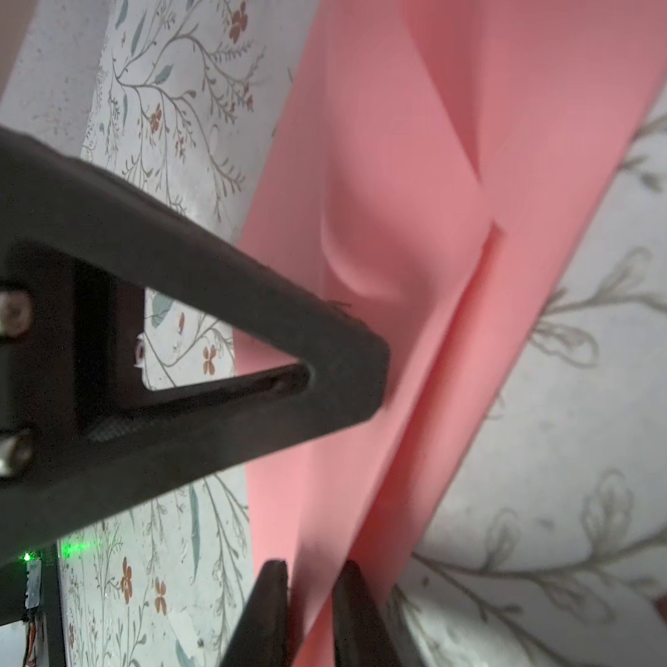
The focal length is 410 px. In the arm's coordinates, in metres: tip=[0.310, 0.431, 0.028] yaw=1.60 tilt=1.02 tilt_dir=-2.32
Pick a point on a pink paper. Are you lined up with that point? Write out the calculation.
Pink paper: at (462, 114)
Going straight down, the gripper lands at: (314, 582)
Error right in the image ≈ 0.044 m
Error up in the image ≈ 0.090 m
Image right, in the arm's axes = (cos(yaw), sin(yaw)) = (cos(1.60), sin(1.60)) = (-0.029, 1.000)
Image up, in the arm's axes = (-sin(yaw), cos(yaw)) = (-1.000, -0.029)
Move = error right × image right + error up × image up = 0.044 × (-0.029, 1.000) + 0.090 × (-1.000, -0.029) = (-0.091, 0.041) m
Goal = tip + move = (0.310, 0.431) + (-0.091, 0.041) = (0.219, 0.472) m
Distance to move = √((-0.091)² + 0.041²) = 0.100 m
Lined up (within 0.02 m)? 0.100 ≥ 0.02, so no
